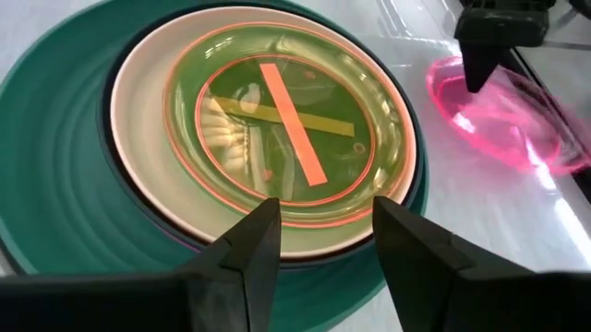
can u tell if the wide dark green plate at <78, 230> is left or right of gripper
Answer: Left, that's it.
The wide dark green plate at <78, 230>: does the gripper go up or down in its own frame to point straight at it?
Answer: Move down.
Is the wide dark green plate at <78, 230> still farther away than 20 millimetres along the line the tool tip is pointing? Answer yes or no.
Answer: Yes
